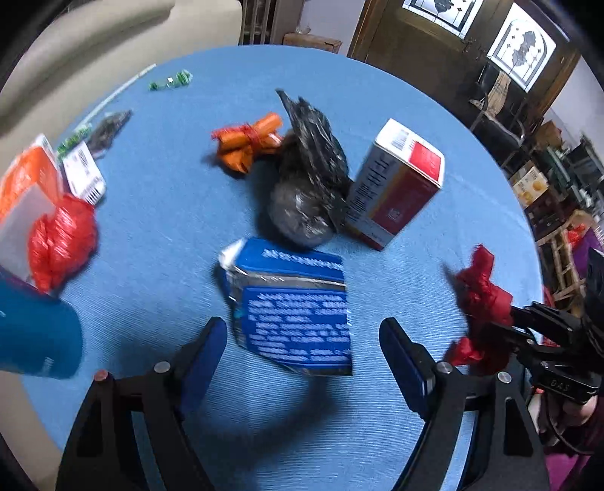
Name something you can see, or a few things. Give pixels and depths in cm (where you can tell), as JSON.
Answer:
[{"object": "round table", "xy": [434, 287], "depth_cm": 16.9}, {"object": "blue cylinder", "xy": [36, 332]}, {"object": "knotted black plastic bag", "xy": [306, 181], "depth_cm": 12.1}, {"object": "small white labelled box", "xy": [83, 176]}, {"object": "flattened blue carton", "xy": [295, 306], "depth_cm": 12.4}, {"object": "crumpled red bag", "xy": [62, 238]}]

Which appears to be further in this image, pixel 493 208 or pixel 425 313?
pixel 493 208

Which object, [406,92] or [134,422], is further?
[406,92]

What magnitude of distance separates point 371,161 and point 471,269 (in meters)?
0.129

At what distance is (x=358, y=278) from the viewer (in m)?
0.160

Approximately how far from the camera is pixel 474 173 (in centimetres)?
27.7

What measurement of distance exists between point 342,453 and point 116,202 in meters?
0.259

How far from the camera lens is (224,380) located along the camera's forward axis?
0.118 m

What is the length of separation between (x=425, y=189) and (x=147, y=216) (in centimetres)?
19.2

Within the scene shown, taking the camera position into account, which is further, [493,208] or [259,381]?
[493,208]

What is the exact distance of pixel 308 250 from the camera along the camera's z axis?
14.4 centimetres

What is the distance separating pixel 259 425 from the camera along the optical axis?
0.359 feet

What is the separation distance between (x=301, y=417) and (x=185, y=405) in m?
0.082

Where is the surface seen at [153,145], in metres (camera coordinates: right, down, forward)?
(-0.154, -0.119, 0.184)

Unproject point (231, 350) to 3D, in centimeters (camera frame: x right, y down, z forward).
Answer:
(-4.2, 5.4, 12.6)

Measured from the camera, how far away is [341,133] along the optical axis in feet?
0.766

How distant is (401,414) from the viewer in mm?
123

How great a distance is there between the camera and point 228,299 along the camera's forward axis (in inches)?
5.46
